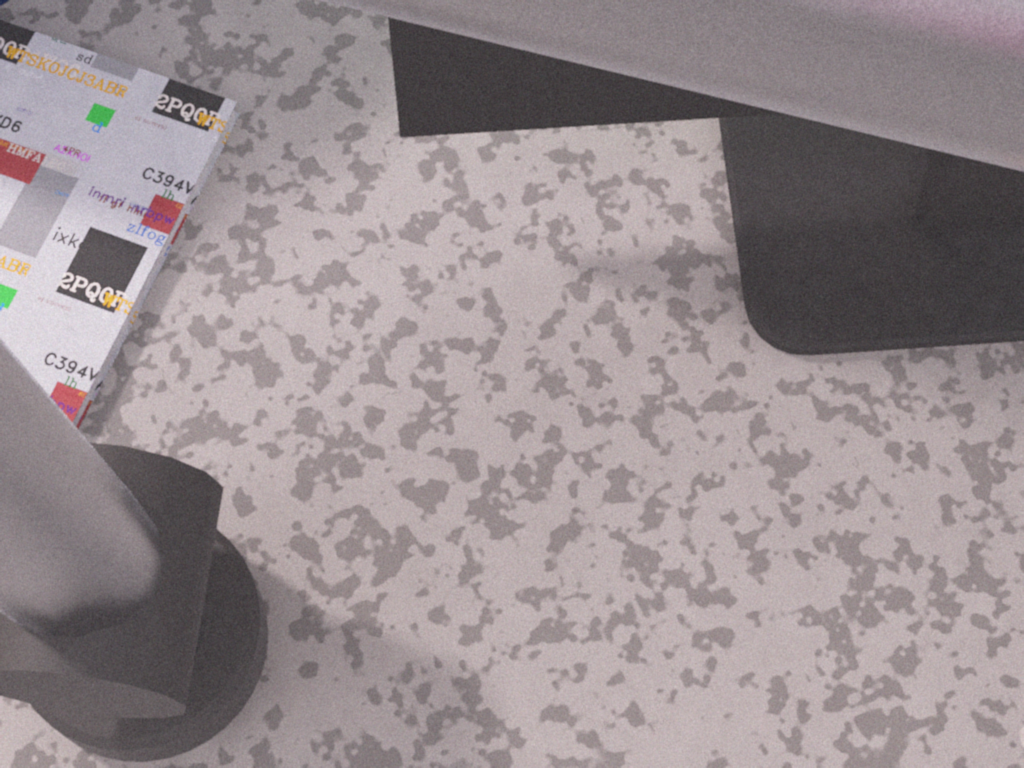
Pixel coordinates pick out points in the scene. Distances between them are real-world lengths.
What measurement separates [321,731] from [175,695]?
11.2cm

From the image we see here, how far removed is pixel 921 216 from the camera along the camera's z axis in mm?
778

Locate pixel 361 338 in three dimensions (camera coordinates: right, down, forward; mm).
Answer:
(-68, -20, 773)

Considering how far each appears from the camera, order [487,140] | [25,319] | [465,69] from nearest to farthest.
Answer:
[465,69]
[25,319]
[487,140]

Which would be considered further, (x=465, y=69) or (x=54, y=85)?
(x=54, y=85)

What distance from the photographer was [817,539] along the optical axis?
74.0 centimetres

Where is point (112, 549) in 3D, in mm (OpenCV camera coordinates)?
(-129, 54, 556)

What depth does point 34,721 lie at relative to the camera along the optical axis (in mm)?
708

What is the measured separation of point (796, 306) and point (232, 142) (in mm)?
274

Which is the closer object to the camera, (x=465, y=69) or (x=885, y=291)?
(x=465, y=69)

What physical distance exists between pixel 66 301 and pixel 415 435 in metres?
0.167

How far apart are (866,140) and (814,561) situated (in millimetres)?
204

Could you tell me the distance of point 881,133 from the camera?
0.716 feet

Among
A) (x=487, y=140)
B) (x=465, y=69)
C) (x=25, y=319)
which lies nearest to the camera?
(x=465, y=69)

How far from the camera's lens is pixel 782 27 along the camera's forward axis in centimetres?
19.8

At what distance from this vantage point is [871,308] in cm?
77.0

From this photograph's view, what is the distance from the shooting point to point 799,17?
0.646ft

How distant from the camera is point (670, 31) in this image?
0.200 metres

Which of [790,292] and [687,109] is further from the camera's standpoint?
[790,292]

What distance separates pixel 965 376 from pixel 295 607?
31.3cm

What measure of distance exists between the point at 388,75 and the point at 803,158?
0.201 metres

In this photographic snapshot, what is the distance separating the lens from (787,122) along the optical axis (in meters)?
0.805

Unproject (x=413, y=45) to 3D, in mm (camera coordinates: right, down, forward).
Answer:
(-38, -130, 660)
